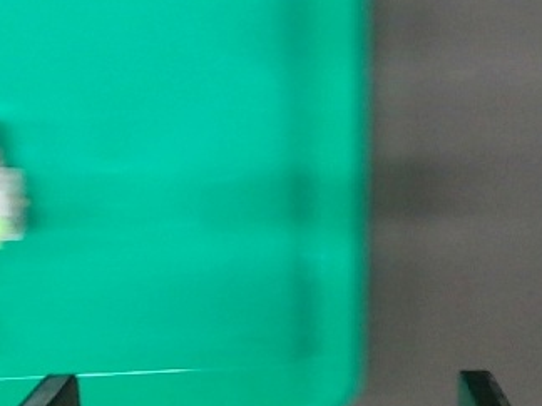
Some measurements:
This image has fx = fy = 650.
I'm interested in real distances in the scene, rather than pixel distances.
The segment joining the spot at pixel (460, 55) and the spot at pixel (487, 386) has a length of 223 millimetres.
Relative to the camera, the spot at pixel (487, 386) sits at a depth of 138 millimetres.
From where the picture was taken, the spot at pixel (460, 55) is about 323 millimetres away.
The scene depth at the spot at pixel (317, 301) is 379 millimetres.
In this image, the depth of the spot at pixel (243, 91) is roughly 332 millimetres.
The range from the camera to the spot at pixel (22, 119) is 341 millimetres.
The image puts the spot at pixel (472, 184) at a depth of 357 millimetres.
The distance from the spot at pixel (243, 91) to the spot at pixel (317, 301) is 130 millimetres.
